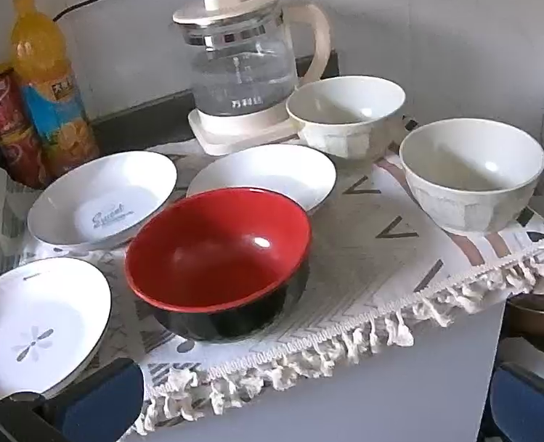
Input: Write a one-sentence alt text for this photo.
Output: Bowls and plates are set out on a fringed, patterned cloth with a kettle and drinks behind them.
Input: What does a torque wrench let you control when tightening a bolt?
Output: How much turning force is applied
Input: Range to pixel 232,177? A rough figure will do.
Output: approximately 0.66 m
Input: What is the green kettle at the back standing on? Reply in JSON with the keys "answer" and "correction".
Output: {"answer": "a pale base", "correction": "The kettle isn't green; it is clear glass with a pale handle."}
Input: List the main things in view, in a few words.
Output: Bowls, plates, glass kettle, bottle, cans, fringed cloth
